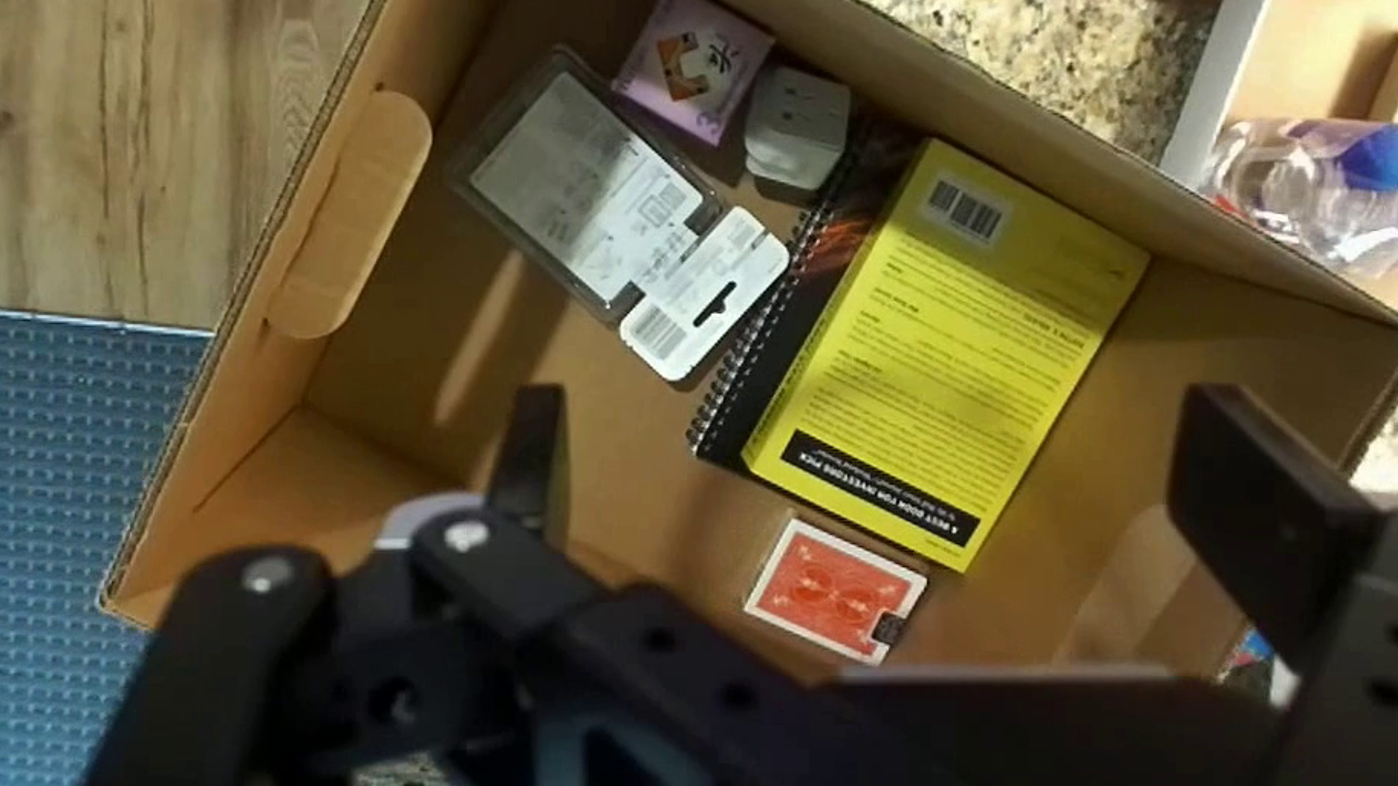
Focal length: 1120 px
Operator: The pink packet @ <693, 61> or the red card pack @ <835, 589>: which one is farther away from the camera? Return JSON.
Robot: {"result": "red card pack"}
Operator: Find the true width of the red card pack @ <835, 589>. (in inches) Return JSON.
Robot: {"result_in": 3.7}
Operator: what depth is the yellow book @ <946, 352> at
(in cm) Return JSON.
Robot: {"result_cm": 61.9}
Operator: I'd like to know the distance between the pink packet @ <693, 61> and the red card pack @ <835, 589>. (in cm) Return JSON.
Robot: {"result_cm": 32.4}
